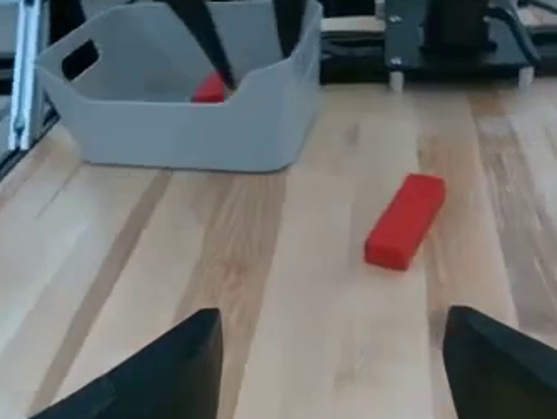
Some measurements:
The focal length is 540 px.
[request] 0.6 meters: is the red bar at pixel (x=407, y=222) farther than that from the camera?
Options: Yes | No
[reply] No
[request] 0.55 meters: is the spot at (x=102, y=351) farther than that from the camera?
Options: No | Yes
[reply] No
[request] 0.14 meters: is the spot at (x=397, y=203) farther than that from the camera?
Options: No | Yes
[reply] Yes
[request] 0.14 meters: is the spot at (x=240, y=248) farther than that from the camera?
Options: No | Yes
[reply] Yes
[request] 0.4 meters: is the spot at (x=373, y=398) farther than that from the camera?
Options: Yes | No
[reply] No
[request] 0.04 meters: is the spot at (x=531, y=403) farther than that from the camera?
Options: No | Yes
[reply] Yes
